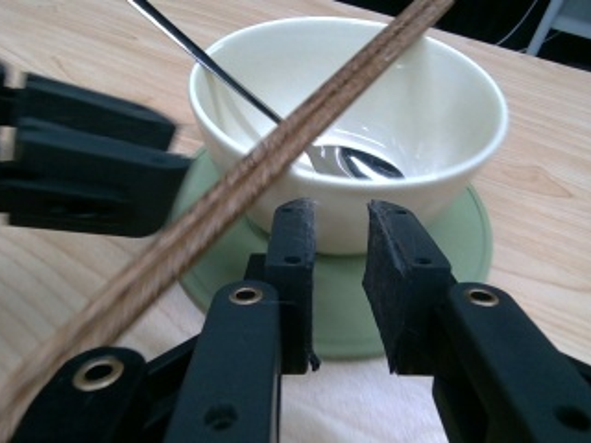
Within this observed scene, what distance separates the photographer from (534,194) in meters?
0.221

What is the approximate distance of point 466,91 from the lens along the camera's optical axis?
0.176 metres

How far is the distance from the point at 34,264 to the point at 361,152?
16.4 cm

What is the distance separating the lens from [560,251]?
194mm

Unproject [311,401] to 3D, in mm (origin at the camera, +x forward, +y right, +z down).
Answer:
(144, 6, 65)

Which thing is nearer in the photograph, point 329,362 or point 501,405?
point 501,405

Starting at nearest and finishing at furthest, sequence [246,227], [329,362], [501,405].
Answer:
[501,405]
[329,362]
[246,227]

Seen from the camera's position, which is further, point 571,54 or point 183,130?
point 571,54

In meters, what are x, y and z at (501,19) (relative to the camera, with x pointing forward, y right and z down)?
(1.704, 0.895, -0.880)

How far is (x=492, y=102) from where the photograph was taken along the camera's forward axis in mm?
160

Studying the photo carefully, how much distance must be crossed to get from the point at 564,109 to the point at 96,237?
1.026 feet

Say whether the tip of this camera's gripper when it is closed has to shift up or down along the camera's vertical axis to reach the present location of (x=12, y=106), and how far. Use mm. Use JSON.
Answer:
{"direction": "up", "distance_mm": 33}

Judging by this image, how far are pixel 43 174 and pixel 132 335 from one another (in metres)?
0.092

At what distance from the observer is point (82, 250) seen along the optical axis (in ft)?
0.606

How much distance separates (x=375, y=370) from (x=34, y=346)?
0.130 meters

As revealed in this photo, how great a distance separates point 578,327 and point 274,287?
162 mm

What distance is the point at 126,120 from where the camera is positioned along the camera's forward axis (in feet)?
0.325

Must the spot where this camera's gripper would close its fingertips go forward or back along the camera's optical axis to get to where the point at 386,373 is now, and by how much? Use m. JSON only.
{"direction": "forward", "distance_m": 0.039}

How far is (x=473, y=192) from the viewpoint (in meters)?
0.215

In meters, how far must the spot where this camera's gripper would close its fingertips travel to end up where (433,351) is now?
0.044

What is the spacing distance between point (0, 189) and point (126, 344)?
0.092 m

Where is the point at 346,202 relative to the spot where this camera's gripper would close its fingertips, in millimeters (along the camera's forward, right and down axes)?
(15, 4, -13)

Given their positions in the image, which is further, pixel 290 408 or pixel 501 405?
pixel 290 408

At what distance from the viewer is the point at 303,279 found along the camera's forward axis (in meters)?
0.070

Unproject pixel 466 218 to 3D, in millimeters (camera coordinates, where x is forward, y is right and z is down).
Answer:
(202, 87, -1)

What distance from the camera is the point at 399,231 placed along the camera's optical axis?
0.270 feet

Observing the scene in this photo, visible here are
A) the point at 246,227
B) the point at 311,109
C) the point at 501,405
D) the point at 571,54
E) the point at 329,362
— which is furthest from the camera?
the point at 571,54
